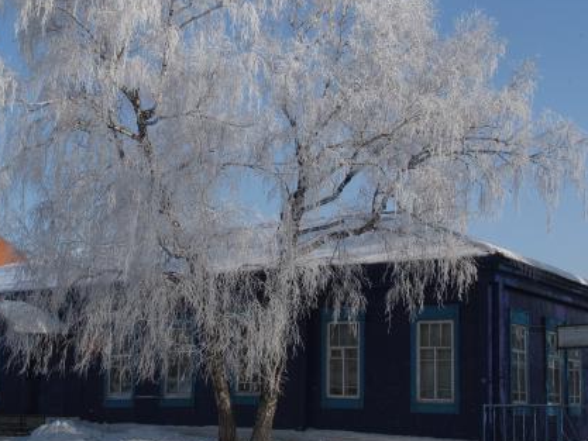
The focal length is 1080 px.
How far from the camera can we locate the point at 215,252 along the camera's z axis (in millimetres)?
20145

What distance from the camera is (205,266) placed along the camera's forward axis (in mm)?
20143

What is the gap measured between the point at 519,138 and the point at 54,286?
9418 millimetres

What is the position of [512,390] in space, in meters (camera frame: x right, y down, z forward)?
(4.80, 3.75, 24.10)

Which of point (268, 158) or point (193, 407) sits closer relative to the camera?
point (268, 158)

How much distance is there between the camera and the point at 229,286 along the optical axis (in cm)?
2043

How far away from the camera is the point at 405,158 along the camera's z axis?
20.3m

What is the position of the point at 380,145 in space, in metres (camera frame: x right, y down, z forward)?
(1.62, -1.41, 20.45)

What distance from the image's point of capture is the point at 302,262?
20.5 metres

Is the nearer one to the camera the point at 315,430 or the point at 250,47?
the point at 250,47

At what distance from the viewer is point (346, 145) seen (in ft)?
67.0

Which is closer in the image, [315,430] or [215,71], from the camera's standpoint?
[215,71]

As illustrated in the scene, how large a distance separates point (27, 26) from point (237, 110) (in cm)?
447

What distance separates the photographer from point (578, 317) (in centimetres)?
2829

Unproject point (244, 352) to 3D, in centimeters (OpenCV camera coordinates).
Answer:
(-97, 260, 2127)

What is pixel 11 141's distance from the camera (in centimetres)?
2032

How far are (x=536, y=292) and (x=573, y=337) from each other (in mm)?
3770

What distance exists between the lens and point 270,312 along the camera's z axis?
20.4 metres

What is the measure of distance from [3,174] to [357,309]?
26.2ft

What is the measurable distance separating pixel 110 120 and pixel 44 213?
2.19 meters

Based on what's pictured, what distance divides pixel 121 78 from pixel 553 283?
11.7 metres
